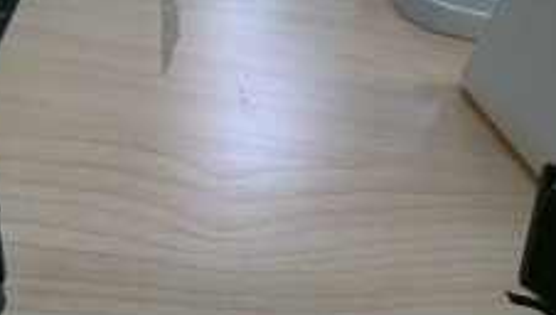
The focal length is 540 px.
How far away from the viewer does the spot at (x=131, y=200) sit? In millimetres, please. Approximately 178 mm.
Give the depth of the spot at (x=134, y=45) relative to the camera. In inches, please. The spot at (x=134, y=45) sits about 10 in away.
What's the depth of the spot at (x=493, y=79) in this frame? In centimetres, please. That's 29 cm.
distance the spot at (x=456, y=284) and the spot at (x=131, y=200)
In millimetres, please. It's about 116 mm.
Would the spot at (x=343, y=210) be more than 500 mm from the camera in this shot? no
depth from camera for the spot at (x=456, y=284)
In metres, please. Approximately 0.19 m.
